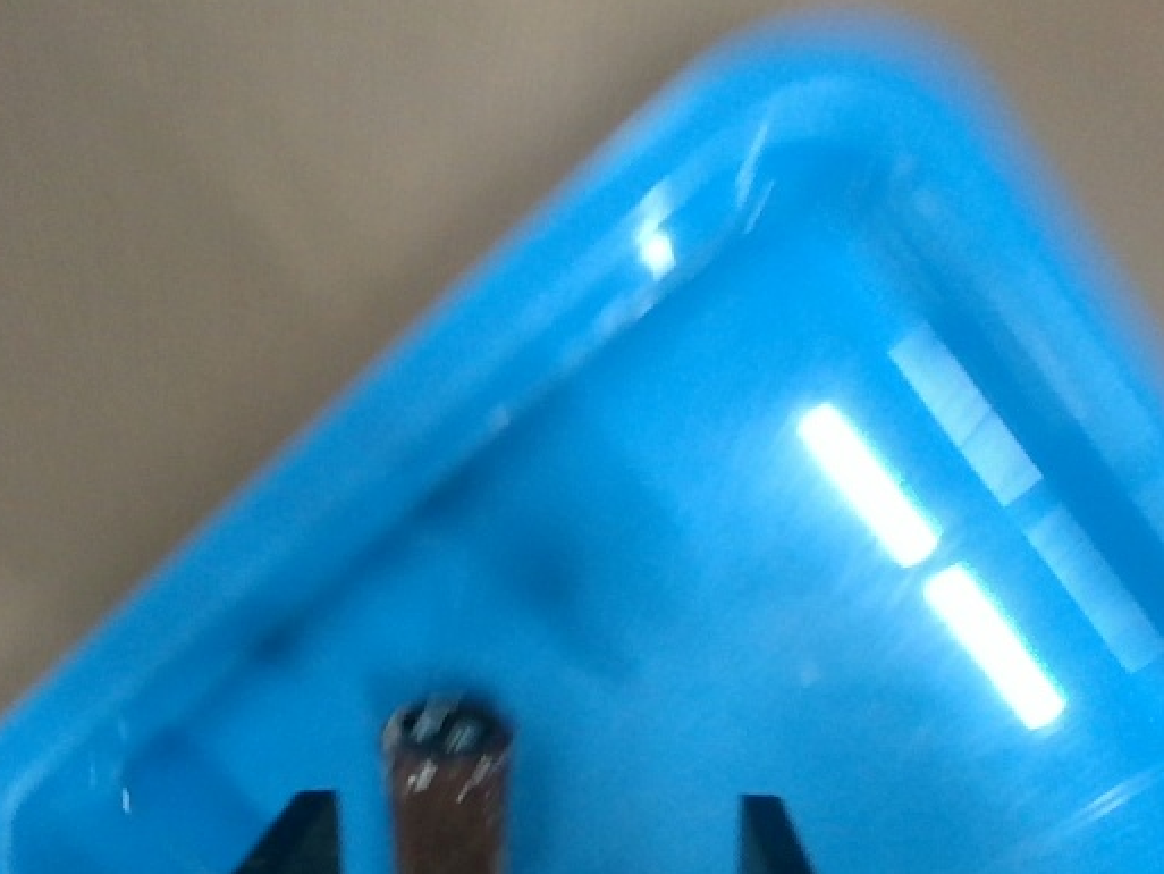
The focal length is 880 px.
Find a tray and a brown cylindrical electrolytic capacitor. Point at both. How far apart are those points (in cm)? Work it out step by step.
Tray: at (768, 586), depth ≈ 19.4 cm
Brown cylindrical electrolytic capacitor: at (450, 847), depth ≈ 18.5 cm
Difference across the image ≈ 8.8 cm
Depth difference = 19.4 - 18.5 = 0.9 cm
Distance = sqrt(difference across the image^2 + depth difference^2) = sqrt(8.8^2 + 0.9^2) = 8.8 cm
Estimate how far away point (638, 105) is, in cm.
17.3
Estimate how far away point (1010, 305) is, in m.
0.162
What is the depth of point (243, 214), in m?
0.179
